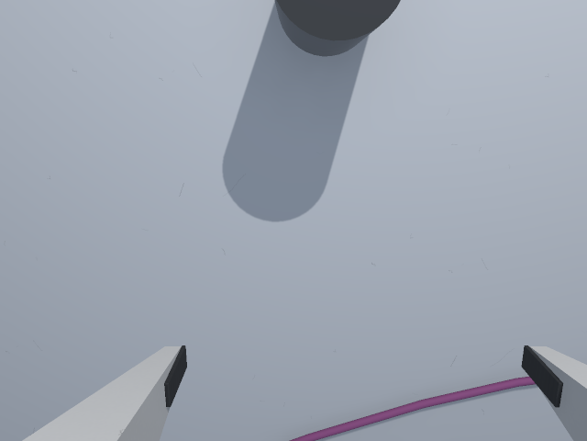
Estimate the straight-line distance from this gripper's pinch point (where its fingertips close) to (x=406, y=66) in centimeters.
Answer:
12.6

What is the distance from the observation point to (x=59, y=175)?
21.6 centimetres

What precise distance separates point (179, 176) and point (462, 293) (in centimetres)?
14.8

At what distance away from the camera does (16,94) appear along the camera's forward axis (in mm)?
206

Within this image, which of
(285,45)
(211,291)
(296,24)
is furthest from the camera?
(211,291)

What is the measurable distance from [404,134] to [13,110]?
0.574 feet

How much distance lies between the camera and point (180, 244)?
0.22 metres

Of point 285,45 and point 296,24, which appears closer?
point 296,24

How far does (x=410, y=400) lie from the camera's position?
0.25 metres

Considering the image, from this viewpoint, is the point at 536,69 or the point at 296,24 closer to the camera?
the point at 296,24

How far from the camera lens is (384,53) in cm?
20.1

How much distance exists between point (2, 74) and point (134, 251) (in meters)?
0.10

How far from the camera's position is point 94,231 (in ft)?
0.73

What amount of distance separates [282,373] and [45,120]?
0.17 m

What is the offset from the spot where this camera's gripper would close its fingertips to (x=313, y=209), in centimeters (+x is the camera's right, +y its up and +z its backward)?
(-0.9, 4.7, -7.5)

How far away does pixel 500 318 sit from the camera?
0.23 meters

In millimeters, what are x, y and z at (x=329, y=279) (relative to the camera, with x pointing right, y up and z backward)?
(18, -29, -228)

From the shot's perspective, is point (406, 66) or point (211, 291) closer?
point (406, 66)

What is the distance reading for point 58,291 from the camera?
0.23m

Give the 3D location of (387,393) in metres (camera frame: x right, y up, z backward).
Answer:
(0.049, -0.091, -0.245)

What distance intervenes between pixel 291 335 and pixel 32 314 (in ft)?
0.43

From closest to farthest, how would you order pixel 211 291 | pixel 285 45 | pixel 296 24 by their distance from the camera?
pixel 296 24 < pixel 285 45 < pixel 211 291

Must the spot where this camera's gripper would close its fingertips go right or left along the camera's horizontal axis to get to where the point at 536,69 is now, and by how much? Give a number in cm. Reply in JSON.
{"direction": "right", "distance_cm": 8.6}

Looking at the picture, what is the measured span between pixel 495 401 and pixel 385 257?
0.10m

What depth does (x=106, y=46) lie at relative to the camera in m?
0.20

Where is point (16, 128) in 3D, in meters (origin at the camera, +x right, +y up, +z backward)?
(-0.125, 0.042, -0.210)
